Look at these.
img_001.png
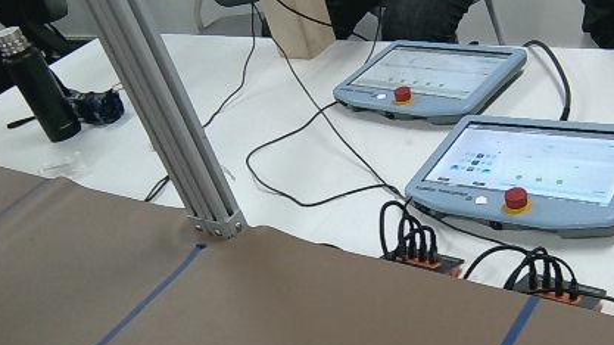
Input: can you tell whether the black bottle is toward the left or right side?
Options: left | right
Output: left
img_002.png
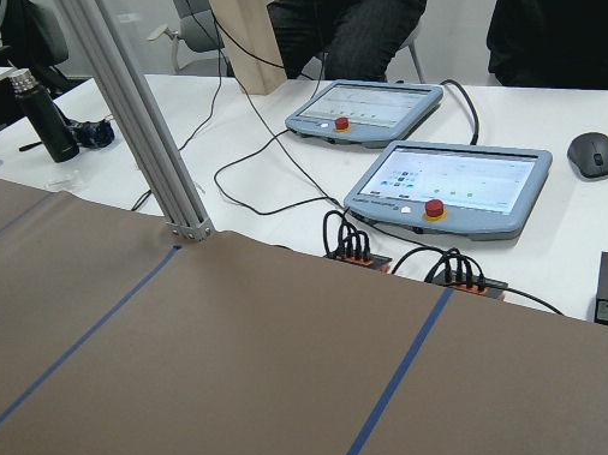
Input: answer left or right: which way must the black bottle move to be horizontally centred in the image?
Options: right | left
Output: right
